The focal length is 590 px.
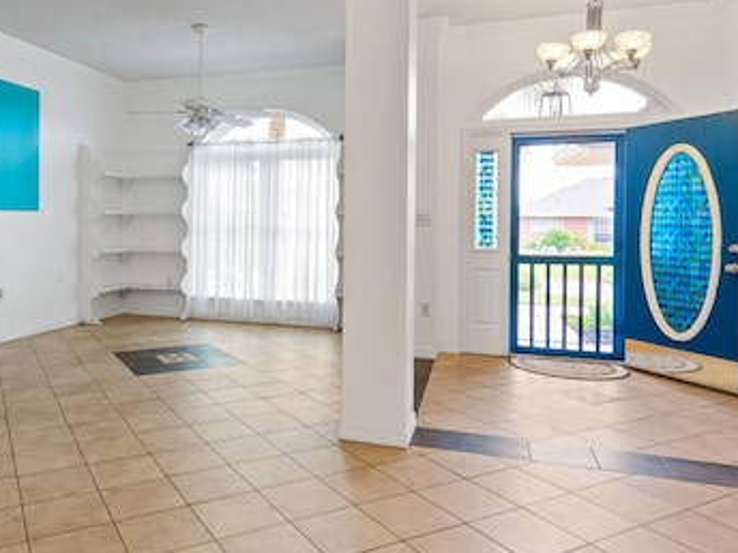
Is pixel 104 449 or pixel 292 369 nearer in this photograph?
pixel 104 449

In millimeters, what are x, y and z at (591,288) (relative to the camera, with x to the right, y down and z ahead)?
(2013, 75, 5950)

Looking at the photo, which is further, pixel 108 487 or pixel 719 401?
pixel 719 401

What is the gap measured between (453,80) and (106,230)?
4.64 meters

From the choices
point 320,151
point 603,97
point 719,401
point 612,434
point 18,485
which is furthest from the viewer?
point 320,151

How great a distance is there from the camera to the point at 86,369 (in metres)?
4.64

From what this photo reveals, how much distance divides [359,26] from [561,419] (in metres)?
2.73

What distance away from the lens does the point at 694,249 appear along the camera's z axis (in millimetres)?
5137

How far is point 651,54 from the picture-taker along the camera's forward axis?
5352mm

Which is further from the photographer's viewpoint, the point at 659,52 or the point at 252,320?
the point at 252,320

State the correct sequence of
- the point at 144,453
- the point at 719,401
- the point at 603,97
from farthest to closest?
the point at 603,97 → the point at 719,401 → the point at 144,453

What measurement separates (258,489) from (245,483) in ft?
0.30

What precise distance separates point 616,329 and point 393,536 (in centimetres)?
406

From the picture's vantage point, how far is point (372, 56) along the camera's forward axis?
316 cm

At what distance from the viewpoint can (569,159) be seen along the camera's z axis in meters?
5.82

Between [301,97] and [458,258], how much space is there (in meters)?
2.87

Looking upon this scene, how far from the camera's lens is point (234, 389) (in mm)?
4341

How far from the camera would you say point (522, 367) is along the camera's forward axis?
539 centimetres

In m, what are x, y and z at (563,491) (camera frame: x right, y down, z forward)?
(0.85, 0.97, 2.98)

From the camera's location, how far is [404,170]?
3.18 meters

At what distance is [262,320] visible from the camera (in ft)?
23.8

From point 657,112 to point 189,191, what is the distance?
513cm

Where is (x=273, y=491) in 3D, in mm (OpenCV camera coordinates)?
(-458, 974, 2742)
